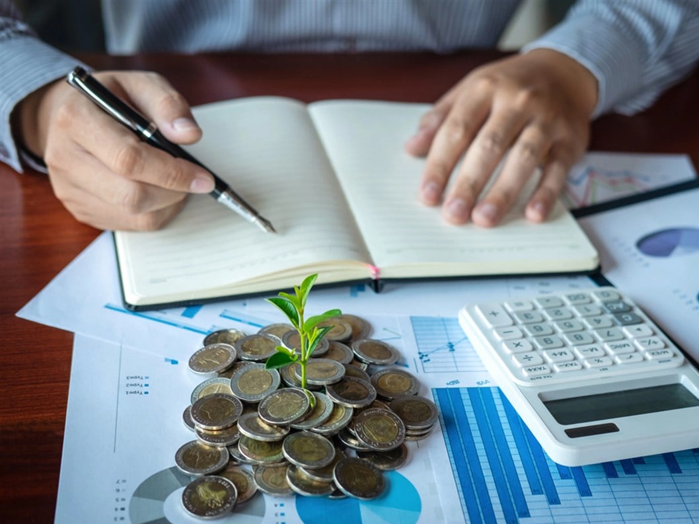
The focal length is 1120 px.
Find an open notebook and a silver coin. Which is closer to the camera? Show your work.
Open notebook: pixel (325, 211), depth ≈ 65.7 cm
Silver coin: pixel (201, 458), depth ≈ 51.1 cm
Compare the depths: 51.1 < 65.7
Answer: silver coin
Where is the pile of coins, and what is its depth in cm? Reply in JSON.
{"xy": [297, 418], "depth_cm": 52.0}
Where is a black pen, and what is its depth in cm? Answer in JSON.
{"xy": [159, 142], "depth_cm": 63.4}
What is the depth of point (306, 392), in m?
0.537
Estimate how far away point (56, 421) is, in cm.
52.6
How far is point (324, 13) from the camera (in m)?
0.906
